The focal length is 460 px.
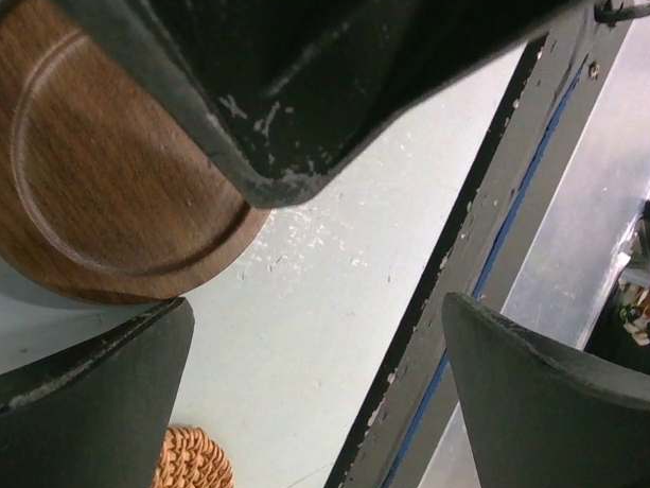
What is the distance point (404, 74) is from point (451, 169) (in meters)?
0.20

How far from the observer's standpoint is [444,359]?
317mm

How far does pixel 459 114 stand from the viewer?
0.772ft

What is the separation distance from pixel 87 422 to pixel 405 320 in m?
0.20

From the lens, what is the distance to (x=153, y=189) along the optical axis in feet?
0.41

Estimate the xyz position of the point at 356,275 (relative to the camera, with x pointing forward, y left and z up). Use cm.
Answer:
(21.7, -1.5, -1.5)

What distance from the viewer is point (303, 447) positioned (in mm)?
235

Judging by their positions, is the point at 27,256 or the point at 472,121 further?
the point at 472,121

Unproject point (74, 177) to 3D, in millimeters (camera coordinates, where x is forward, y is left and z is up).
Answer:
(109, 61, 16)

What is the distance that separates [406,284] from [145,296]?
156mm

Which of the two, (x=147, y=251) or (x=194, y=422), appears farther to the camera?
(x=194, y=422)

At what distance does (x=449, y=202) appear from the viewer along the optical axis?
257 mm

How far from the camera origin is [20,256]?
106 mm

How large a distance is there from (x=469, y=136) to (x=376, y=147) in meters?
0.08

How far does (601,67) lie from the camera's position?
34.3 cm

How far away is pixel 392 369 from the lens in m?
0.28

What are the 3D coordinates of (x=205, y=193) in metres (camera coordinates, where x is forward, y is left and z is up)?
(0.135, 0.036, 0.015)

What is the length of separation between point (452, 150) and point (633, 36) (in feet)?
0.85

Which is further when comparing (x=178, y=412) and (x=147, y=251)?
(x=178, y=412)

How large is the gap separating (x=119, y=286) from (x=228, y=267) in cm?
4.2

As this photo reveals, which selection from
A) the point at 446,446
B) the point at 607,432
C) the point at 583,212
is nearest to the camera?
the point at 607,432

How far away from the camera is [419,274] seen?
261 mm

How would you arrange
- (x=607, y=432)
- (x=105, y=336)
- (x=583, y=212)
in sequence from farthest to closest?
1. (x=583, y=212)
2. (x=105, y=336)
3. (x=607, y=432)
